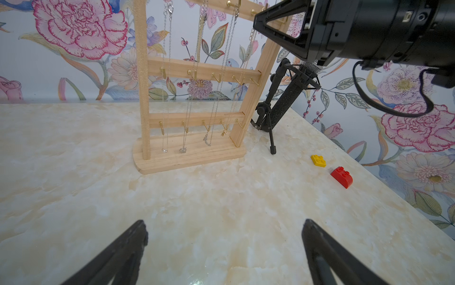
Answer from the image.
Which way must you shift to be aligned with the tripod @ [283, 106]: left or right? Right.
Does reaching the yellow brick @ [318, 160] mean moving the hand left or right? Right.
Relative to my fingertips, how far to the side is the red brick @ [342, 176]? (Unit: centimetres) 30.5 centimetres right.
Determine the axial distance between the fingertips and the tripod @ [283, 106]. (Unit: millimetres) 387 millimetres.
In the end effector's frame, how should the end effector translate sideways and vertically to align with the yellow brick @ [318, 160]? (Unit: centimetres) 26.2 centimetres right, then 16.6 centimetres down.
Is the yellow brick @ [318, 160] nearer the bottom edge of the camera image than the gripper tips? No.
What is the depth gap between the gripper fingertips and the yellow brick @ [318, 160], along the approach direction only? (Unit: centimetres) 31.2 centimetres.
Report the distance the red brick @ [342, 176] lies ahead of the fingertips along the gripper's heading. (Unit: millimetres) 267 millimetres.
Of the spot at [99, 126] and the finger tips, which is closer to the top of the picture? The spot at [99, 126].
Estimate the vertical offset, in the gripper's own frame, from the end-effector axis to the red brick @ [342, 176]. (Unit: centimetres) 18.2 centimetres down.
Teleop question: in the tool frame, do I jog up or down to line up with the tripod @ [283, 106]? Down.
